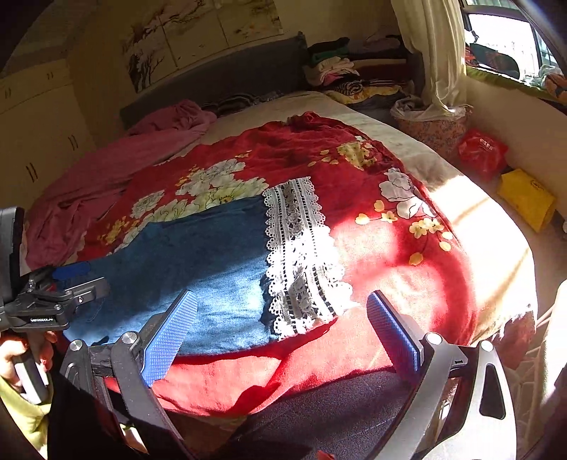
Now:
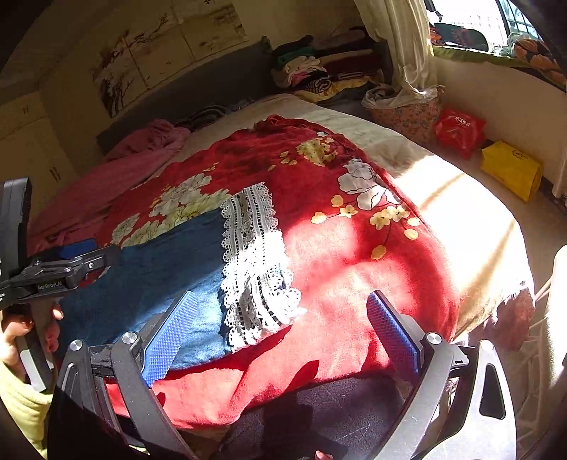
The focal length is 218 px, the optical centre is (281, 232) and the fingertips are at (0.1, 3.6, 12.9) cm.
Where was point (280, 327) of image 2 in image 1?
[333, 318]
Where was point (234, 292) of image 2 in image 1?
[282, 280]
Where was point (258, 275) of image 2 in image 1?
[313, 267]
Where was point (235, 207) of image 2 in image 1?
[279, 197]
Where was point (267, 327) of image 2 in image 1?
[321, 317]
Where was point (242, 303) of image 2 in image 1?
[291, 292]
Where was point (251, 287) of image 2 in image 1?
[306, 277]
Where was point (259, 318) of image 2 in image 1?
[313, 308]
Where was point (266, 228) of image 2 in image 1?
[314, 222]
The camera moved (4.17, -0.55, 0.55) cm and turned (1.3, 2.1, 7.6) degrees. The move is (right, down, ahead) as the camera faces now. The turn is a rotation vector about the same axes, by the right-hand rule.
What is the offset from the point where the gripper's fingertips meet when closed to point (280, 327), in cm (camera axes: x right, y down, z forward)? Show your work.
Match in image 1: (333, 318)
Lens distortion: too large to triangulate
Estimated depth ≈ 14.5 cm
Right of the camera ≈ -0.1 cm
Down from the camera ≈ 6.8 cm
From the fingertips = (right, down, depth) − fingertips = (-0.1, 6.8, 14.5) − (0.1, 3.6, 12.9) = (-0.2, 3.2, 1.6) cm
Is that point where the fingertips would close? no
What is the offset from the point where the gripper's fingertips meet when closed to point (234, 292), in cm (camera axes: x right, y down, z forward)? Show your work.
Match in image 1: (282, 280)
Lens distortion: small
With the camera's turn undone = (282, 280) rotated by (-1.3, -2.1, -7.6) degrees = (281, 285)
Parallax in x = 281 − 234 = 47 px
Pixels from centre = 281 − 281 = 0 px
Depth = (focal length × move right − pixels from centre × move ahead) / parallax = (218 × 4.17 − 0 × 0.55) / 47 = (909.06 − 0) / 47 = 909.06 / 47 = 19.3 cm
Right of the camera ≈ -4.3 cm
Down from the camera ≈ 5.5 cm
From the fingertips = (right, down, depth) − fingertips = (-4.3, 5.5, 19.3) − (0.1, 3.6, 12.9) = (-4.4, 1.9, 6.4) cm
Is that point where the fingertips would close? no
